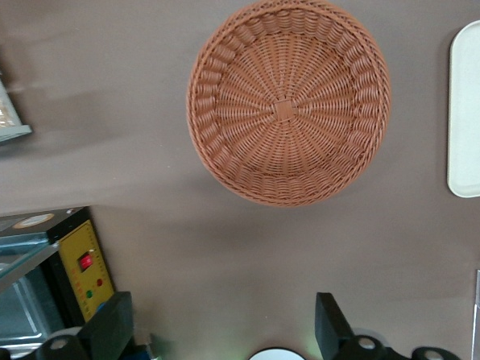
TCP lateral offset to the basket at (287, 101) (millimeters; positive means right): 72
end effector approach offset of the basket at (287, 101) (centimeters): 35
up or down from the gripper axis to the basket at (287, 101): up
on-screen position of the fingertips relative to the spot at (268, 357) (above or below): above
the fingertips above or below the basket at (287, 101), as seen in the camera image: below
